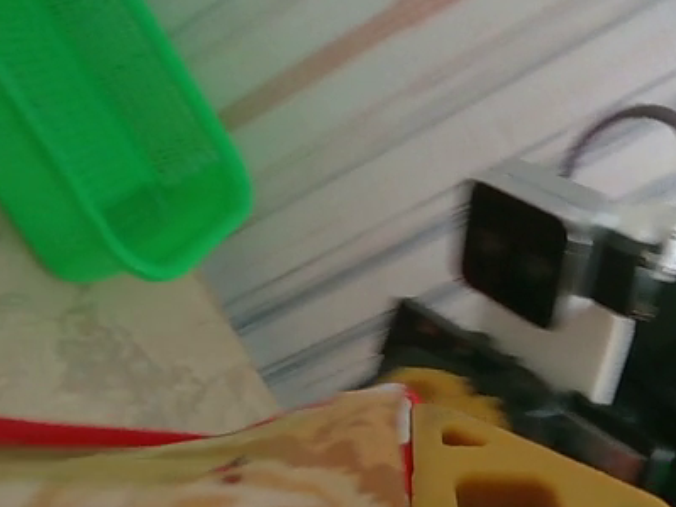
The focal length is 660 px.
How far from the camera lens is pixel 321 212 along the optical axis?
787mm

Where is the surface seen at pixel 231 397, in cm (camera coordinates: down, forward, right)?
(15.0, 72.3, -11.0)

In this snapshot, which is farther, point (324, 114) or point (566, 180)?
point (324, 114)

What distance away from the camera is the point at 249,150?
787 mm

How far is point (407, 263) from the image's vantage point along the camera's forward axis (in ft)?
2.551

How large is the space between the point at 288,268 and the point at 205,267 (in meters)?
0.108

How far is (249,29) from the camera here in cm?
74.6

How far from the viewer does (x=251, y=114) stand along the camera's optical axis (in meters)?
0.775

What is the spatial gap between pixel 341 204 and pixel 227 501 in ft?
2.337

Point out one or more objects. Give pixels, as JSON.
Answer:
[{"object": "cloth", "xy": [117, 506]}]

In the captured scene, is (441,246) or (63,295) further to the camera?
(441,246)

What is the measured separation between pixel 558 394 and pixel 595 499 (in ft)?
0.522

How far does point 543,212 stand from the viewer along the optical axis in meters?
0.188

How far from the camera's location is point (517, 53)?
0.677 metres

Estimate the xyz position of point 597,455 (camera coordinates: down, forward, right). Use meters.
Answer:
(0.063, 0.204, 0.081)

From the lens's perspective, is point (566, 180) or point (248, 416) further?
point (248, 416)

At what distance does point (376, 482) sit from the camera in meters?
0.072

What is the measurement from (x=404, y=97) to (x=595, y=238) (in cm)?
56.4
